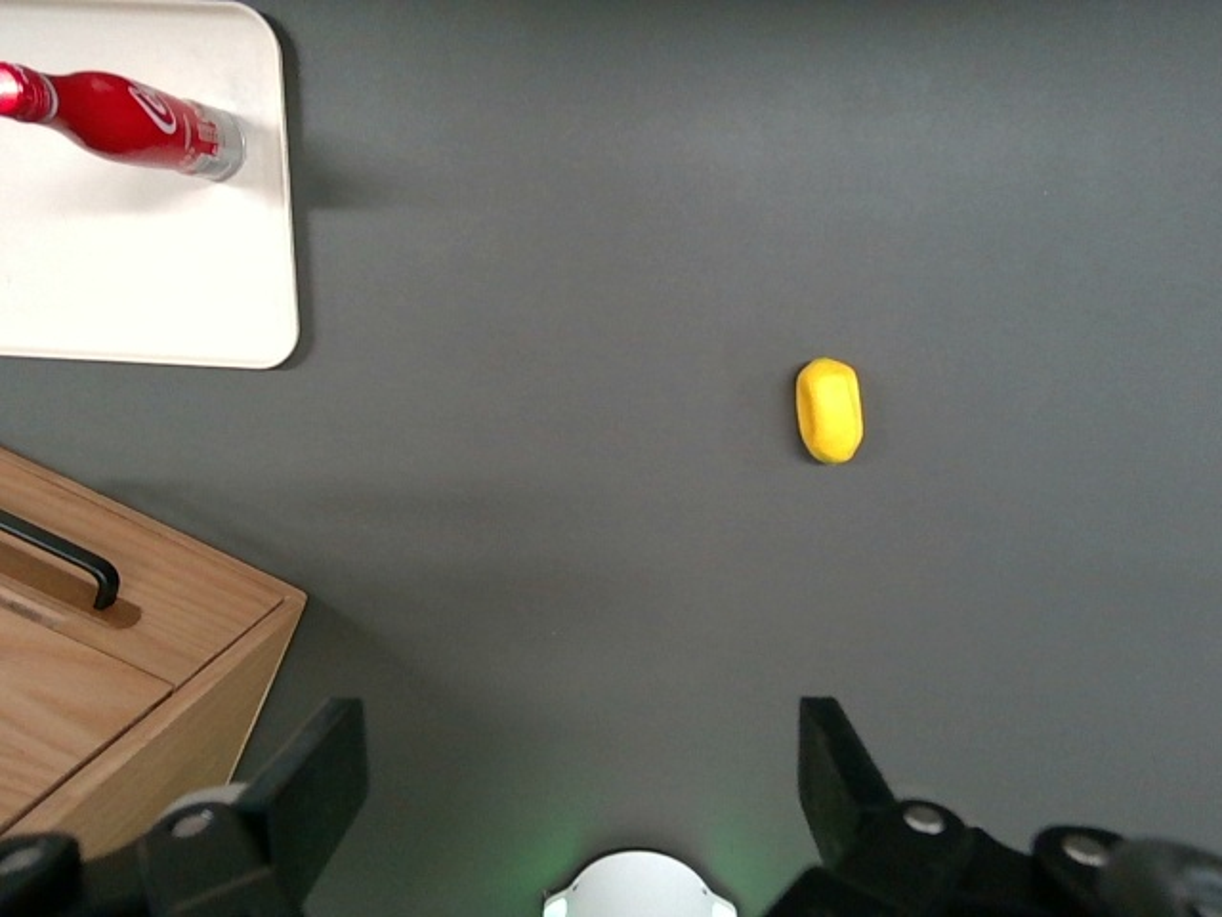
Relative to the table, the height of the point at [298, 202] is 0 cm.
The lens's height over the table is 59 cm.
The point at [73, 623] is 15 cm above the table.
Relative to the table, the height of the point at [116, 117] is 13 cm.
